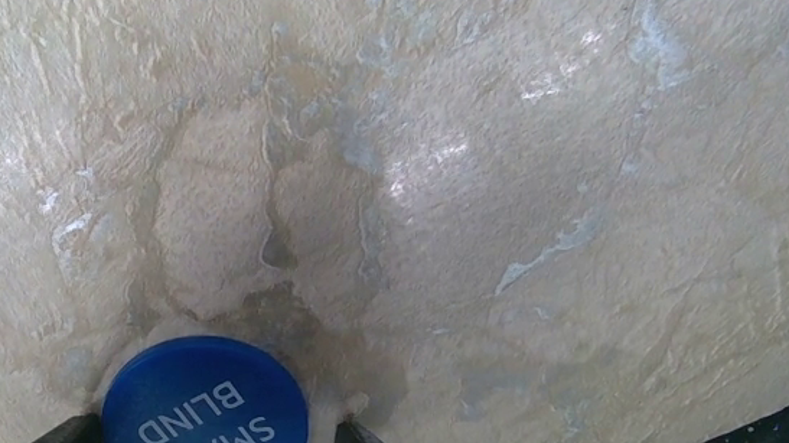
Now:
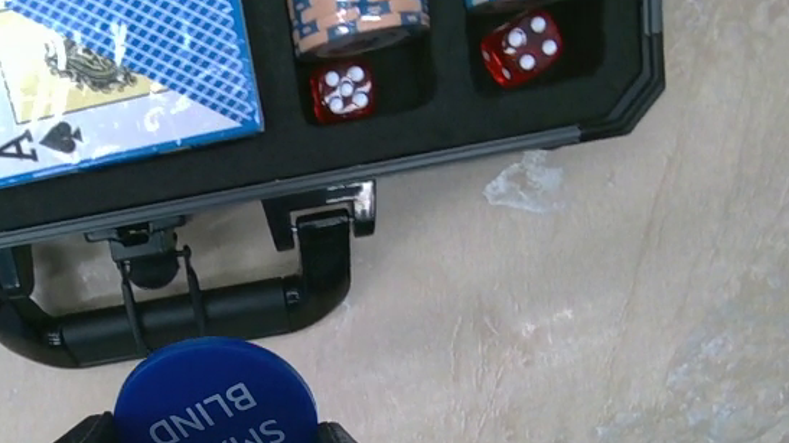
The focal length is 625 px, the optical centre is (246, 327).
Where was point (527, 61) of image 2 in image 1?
out of view
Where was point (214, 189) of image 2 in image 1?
out of view
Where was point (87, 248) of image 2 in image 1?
out of view
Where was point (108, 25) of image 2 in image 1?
out of view
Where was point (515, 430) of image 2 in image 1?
[164, 45]
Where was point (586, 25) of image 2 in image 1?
out of view
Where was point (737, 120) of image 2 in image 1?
out of view
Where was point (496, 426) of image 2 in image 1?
[116, 46]
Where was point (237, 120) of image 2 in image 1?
out of view
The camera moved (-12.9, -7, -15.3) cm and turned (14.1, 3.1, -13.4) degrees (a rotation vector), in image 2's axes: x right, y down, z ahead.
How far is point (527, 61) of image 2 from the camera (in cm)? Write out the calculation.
Match in image 1: out of view, so can't triangulate
Estimated depth: about 19.0 cm
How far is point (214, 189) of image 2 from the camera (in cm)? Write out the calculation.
Match in image 1: out of view, so can't triangulate
Estimated depth: about 19.7 cm
